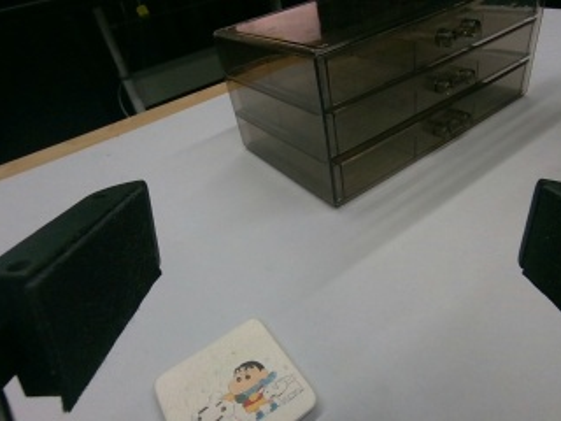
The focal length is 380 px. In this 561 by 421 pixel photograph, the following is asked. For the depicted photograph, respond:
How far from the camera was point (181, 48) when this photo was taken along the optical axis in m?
1.659

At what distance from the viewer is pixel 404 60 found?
0.240m

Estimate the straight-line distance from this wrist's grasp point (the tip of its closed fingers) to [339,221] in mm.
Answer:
147

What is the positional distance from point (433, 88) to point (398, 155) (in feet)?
0.175

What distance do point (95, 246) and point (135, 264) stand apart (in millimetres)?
14

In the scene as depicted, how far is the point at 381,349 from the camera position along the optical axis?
0.178 meters

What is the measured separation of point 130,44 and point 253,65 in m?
1.542

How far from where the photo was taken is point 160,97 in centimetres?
165.2

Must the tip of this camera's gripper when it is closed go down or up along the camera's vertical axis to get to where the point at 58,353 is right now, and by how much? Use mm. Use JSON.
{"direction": "down", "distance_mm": 21}

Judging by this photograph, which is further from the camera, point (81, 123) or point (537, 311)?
point (81, 123)

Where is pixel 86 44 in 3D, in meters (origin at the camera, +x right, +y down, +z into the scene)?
(-0.740, -0.637, 1.521)

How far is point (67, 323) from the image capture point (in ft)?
0.214

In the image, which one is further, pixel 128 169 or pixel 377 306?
pixel 128 169

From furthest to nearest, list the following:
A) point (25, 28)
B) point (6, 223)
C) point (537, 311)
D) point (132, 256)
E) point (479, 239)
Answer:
point (25, 28) → point (6, 223) → point (479, 239) → point (537, 311) → point (132, 256)

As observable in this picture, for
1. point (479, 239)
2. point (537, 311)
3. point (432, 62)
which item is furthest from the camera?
point (432, 62)

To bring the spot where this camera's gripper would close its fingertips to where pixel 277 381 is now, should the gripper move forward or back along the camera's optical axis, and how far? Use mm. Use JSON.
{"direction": "forward", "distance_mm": 62}

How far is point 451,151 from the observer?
0.968 ft

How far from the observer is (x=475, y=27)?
260 mm

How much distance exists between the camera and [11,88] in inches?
60.75

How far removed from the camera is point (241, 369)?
180 millimetres

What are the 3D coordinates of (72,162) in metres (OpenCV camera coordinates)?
(-0.214, -0.050, 0.413)

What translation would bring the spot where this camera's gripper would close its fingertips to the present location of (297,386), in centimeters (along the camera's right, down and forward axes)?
(-1.2, 7.6, 5.8)

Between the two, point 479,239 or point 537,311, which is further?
point 479,239

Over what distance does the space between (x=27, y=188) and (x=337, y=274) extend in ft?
1.070

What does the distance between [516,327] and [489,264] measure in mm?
41

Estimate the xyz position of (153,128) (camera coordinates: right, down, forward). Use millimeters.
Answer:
(-143, -92, 444)

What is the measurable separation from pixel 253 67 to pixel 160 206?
13.1 centimetres
